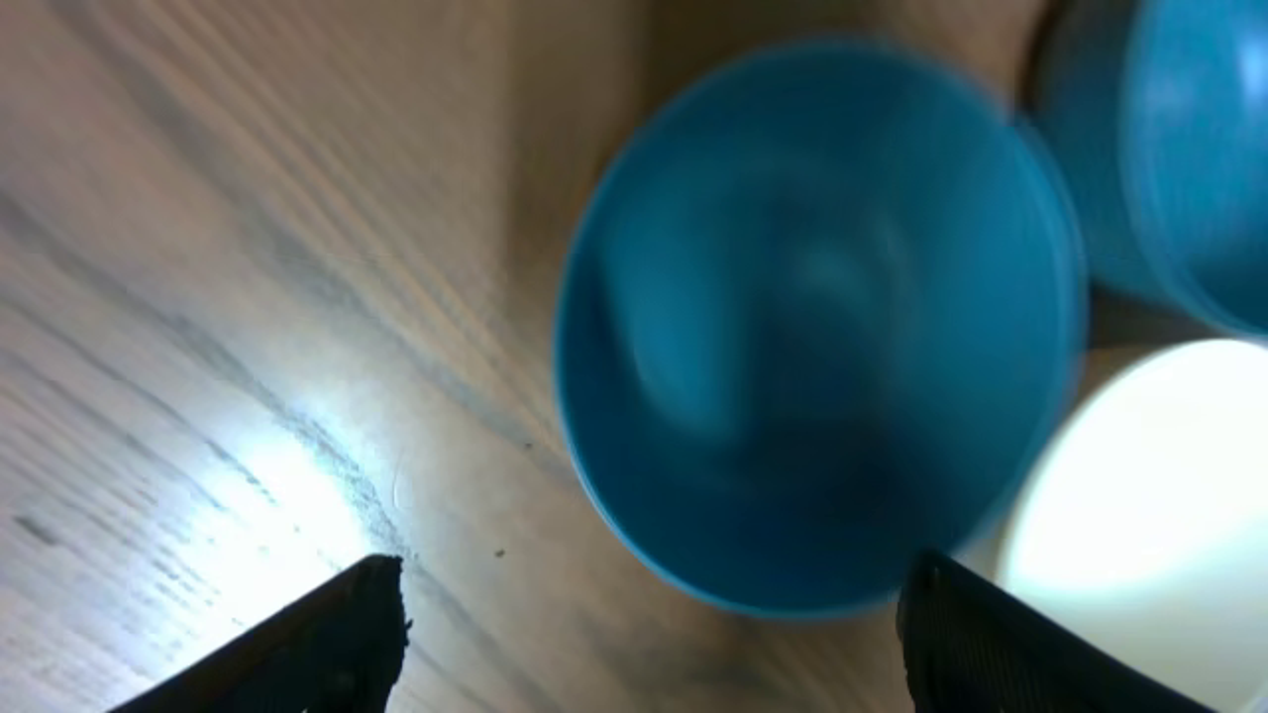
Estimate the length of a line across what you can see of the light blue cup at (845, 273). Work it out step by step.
Real size ≈ 16.6 cm
Opposite edges: (663, 577), (961, 81)
Size in pixels = √((961 - 663)² + (577 - 81)²) = 579 px
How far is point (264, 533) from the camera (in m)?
0.21
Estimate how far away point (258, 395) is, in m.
0.20
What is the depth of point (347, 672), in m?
0.08
